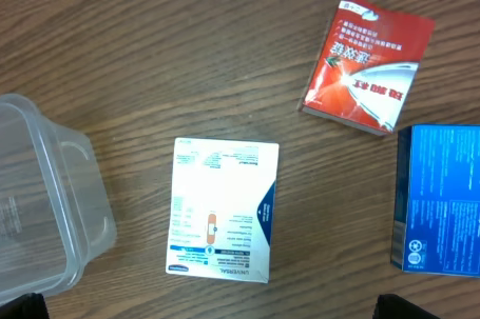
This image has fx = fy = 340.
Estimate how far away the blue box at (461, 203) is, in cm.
25.4
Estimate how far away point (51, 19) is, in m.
0.319
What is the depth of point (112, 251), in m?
0.316
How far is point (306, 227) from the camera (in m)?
0.292
